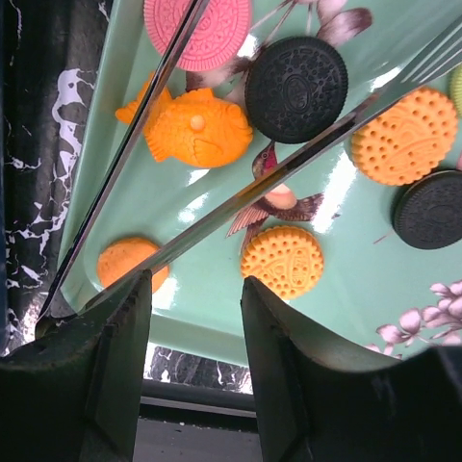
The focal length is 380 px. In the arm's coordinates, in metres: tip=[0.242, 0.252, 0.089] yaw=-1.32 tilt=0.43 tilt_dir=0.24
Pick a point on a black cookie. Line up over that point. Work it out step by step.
Black cookie: at (297, 79)
Spot straight below the gripper: (194, 219)
Gap right in the image ≈ 0.047 m
Gap up in the image ≈ 0.073 m
Image right, in the arm's axes = (cos(yaw), sin(yaw)) = (cos(-1.32), sin(-1.32)) = (0.248, -0.969)
Image up, in the arm's axes = (-sin(yaw), cos(yaw)) = (0.969, 0.248)
Move = gap right × image right + gap up × image up = 0.047 × (0.248, -0.969) + 0.073 × (0.969, 0.248) = (0.082, -0.027) m
Target = tip + move = (0.242, 0.252) + (0.082, -0.027) = (0.324, 0.225) m
Length of the move = √(0.082² + (-0.027)²) = 0.086 m
Lined up already (within 0.02 m)? 0.086 ≥ 0.02, so no
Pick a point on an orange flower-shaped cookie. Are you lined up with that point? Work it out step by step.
Orange flower-shaped cookie: at (398, 148)
Spot straight below the gripper: (194, 219)
Gap right in the image ≈ 0.099 m
Gap up in the image ≈ 0.041 m
Image right, in the arm's axes = (cos(yaw), sin(yaw)) = (cos(-1.32), sin(-1.32)) = (0.248, -0.969)
Image up, in the arm's axes = (-sin(yaw), cos(yaw)) = (0.969, 0.248)
Move = gap right × image right + gap up × image up = 0.099 × (0.248, -0.969) + 0.041 × (0.969, 0.248) = (0.064, -0.086) m
Target = tip + move = (0.242, 0.252) + (0.064, -0.086) = (0.306, 0.166) m
Length of the move = √(0.064² + (-0.086)²) = 0.107 m
Lined up (within 0.02 m)? 0.107 ≥ 0.02, so no
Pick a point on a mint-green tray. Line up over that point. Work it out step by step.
Mint-green tray: at (372, 286)
Spot straight below the gripper: (194, 219)
Gap right in the image ≈ 0.113 m
Gap up in the image ≈ -0.051 m
Image right, in the arm's axes = (cos(yaw), sin(yaw)) = (cos(-1.32), sin(-1.32)) = (0.248, -0.969)
Image up, in the arm's axes = (-sin(yaw), cos(yaw)) = (0.969, 0.248)
Move = gap right × image right + gap up × image up = 0.113 × (0.248, -0.969) + (-0.051) × (0.969, 0.248) = (-0.021, -0.122) m
Target = tip + move = (0.242, 0.252) + (-0.021, -0.122) = (0.221, 0.130) m
Length of the move = √((-0.021)² + (-0.122)²) = 0.124 m
Lined up already (within 0.02 m)? 0.124 ≥ 0.02, so no
